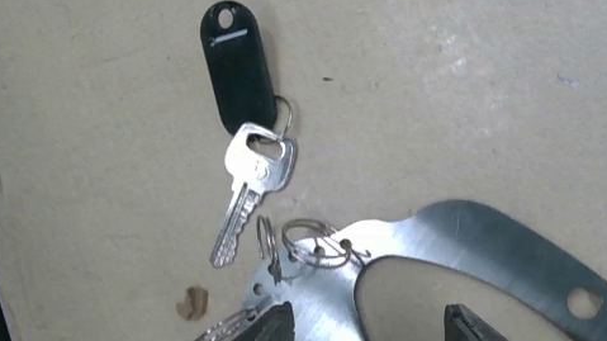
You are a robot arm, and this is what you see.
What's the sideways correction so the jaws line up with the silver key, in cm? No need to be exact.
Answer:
Roughly 4 cm to the left.
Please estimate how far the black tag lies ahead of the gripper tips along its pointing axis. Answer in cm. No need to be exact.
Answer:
Approx. 8 cm.
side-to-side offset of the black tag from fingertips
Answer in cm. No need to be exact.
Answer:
Probably 4 cm to the left.
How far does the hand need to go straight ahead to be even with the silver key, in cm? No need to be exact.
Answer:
Roughly 6 cm ahead of the tips.
